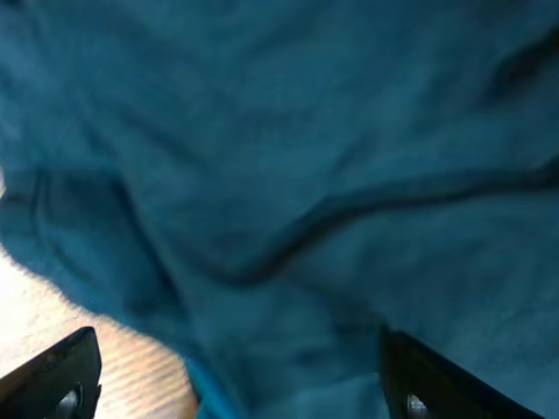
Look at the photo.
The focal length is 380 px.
Find a blue garment. Give the pixel, then the depth in mm.
Answer: (322,153), 103 mm
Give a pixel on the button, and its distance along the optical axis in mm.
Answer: Button not visible.
Is the spot at (56,126) at less than 200 mm from the camera? (yes/no)
Answer: Yes.
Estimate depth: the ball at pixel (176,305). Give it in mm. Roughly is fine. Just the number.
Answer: Not in the image.
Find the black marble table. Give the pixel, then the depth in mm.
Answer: Not in view.
What's the depth to the spot at (292,51) in mm? Roughly is fine. Just the number.
Answer: 104
